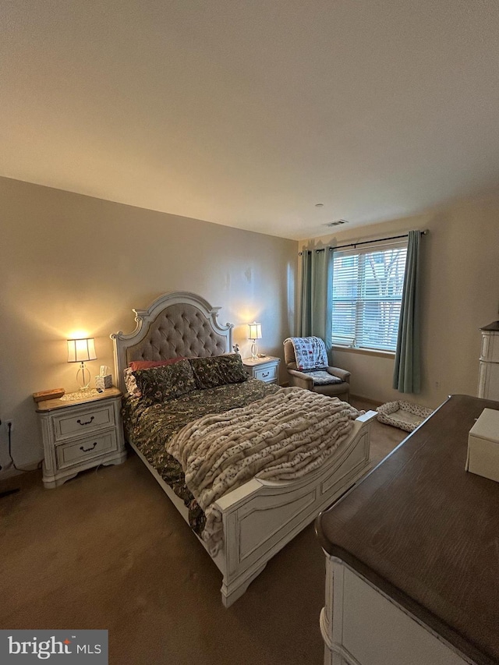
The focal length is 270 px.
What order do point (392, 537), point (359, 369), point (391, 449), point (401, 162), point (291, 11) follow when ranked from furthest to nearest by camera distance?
point (359, 369)
point (391, 449)
point (401, 162)
point (291, 11)
point (392, 537)

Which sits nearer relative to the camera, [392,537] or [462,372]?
[392,537]

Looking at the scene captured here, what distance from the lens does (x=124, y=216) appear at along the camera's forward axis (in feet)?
9.47

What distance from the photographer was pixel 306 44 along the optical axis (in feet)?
3.82

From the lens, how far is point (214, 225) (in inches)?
142

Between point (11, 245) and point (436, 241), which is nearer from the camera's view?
point (11, 245)

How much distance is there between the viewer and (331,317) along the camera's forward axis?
4.36 meters

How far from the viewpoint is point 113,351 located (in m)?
2.87

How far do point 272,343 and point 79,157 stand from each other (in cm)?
335

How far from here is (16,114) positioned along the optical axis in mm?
1544

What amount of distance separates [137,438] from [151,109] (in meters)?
2.25

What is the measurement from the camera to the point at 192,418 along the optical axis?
2.09 m

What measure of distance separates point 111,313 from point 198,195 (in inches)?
59.5

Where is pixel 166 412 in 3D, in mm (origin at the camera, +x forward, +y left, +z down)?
(2242, 684, 655)

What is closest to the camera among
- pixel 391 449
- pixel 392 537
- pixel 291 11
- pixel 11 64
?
pixel 392 537

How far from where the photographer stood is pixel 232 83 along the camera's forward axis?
4.45 ft

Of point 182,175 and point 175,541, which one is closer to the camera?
point 175,541

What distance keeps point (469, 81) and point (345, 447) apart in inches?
87.0

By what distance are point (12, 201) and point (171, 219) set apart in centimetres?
145

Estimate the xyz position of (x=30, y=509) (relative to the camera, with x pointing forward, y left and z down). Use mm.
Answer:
(2010, 1621, 1307)

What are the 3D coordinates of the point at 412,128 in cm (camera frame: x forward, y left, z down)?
(168, -100, -126)

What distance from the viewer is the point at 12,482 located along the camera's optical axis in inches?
91.3

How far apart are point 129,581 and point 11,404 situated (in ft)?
5.95
